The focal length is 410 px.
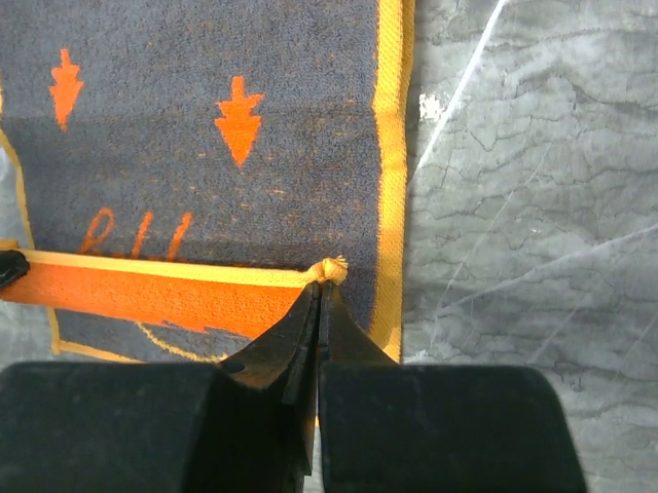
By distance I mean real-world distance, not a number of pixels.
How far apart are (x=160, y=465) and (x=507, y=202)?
5.63 inches

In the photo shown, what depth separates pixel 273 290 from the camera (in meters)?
0.169

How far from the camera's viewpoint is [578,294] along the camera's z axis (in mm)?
143

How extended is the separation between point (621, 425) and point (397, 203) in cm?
11.5

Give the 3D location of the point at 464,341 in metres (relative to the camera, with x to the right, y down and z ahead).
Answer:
(0.052, 0.039, 0.164)

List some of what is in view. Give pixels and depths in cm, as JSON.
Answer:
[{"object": "orange edge strip", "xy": [154, 292], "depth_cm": 20.8}]

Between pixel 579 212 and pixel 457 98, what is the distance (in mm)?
59

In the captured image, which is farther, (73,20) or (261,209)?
(73,20)

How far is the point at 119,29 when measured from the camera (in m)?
0.196

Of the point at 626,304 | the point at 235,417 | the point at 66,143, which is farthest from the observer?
the point at 66,143

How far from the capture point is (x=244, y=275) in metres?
0.178

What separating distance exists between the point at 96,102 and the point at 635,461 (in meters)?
0.287

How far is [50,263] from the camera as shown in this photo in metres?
0.233

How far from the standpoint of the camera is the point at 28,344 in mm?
302

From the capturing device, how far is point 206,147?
0.188 metres

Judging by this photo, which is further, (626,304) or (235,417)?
(626,304)

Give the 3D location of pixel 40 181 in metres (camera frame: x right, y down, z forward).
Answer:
(-0.179, -0.038, 0.242)

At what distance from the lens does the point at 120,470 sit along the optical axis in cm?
2.9
